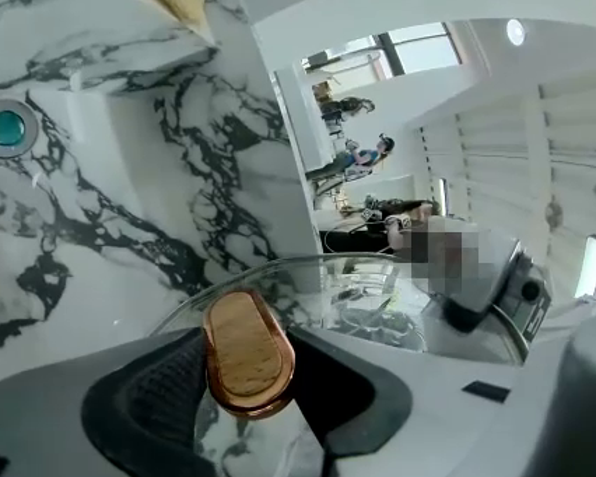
[request] Give me the range from the camera to point column 137, row 207. Measure in centimeters.
[reply] around 18.8 cm
[request] Tell me if point column 356, row 132 is beyond 200 cm from the camera. Reply YES or NO.
[reply] YES
[request] What's the range from the camera to point column 301, row 256, in centimeters?
[reply] around 26.3 cm
